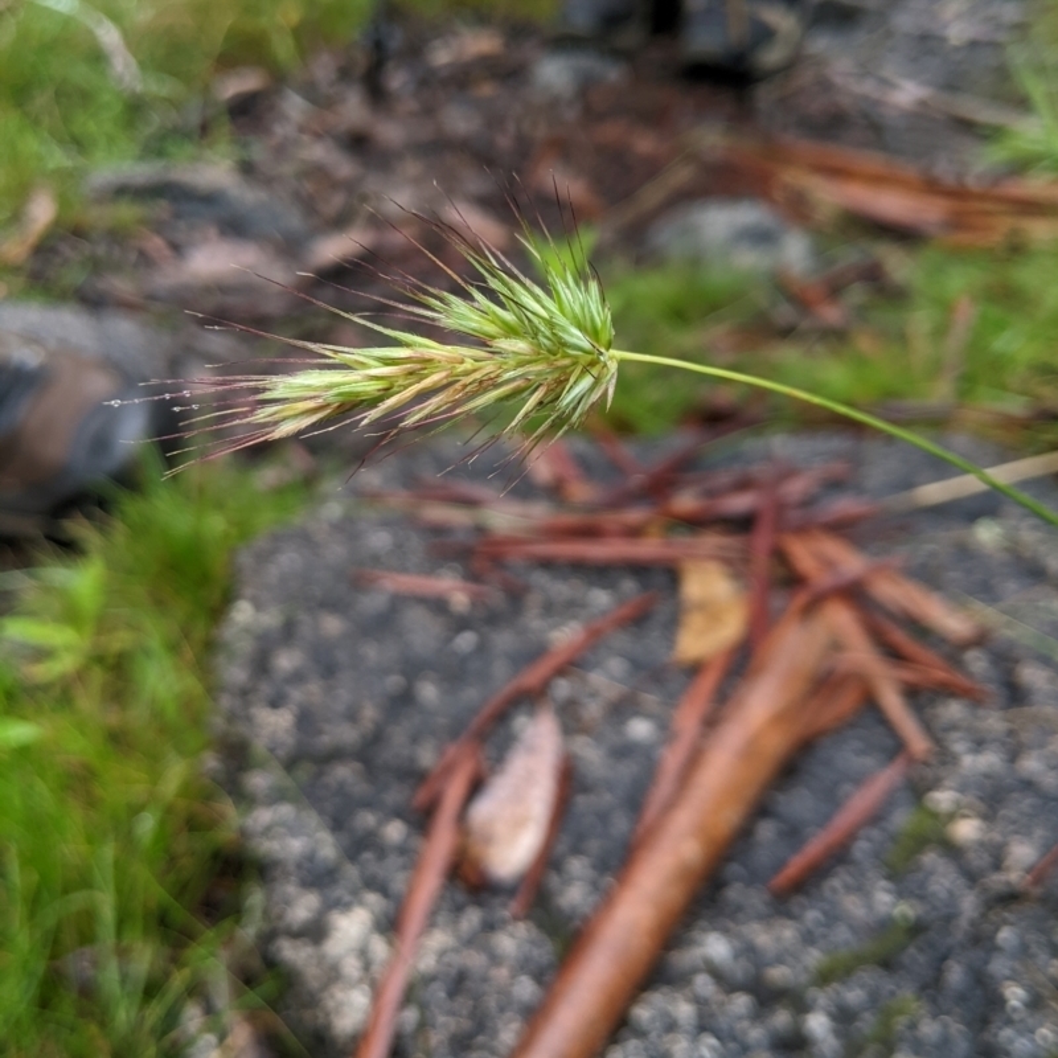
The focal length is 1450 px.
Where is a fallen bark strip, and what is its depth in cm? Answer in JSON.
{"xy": [615, 549], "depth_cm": 63.5}
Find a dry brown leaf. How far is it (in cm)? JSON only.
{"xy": [516, 804], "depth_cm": 54.3}
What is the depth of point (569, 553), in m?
0.637
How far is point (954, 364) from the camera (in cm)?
77.5
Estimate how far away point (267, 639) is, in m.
0.621
